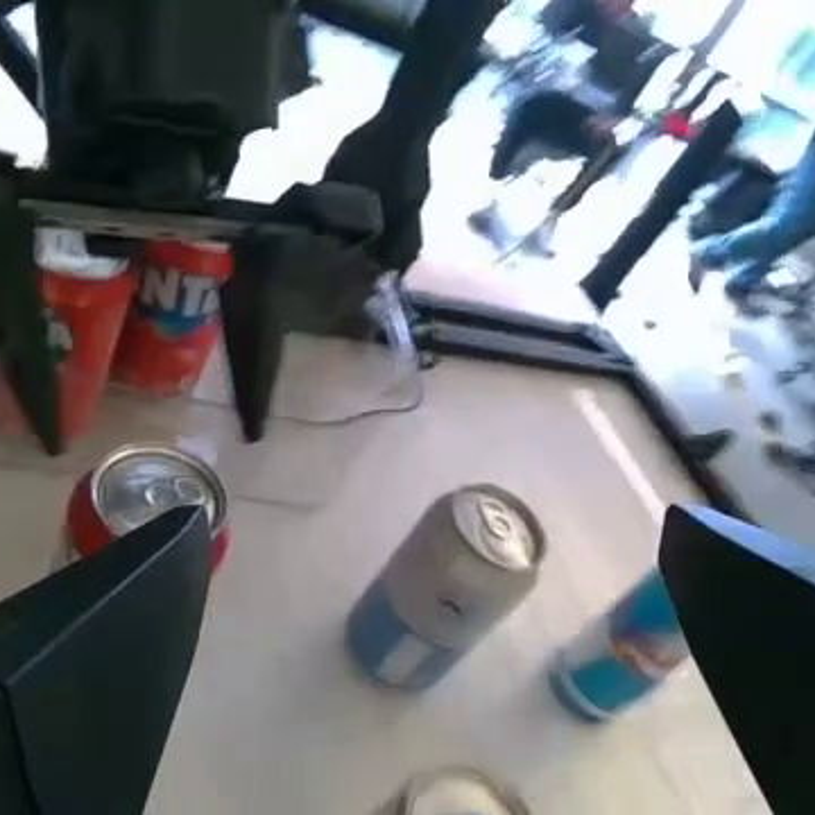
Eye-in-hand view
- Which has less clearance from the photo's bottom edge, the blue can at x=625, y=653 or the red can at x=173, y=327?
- the blue can
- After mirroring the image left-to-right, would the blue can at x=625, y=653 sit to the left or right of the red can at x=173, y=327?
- left
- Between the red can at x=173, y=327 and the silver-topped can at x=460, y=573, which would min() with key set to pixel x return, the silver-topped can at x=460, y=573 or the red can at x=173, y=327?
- the red can
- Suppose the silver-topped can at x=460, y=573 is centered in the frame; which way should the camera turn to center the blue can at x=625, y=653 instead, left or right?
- right
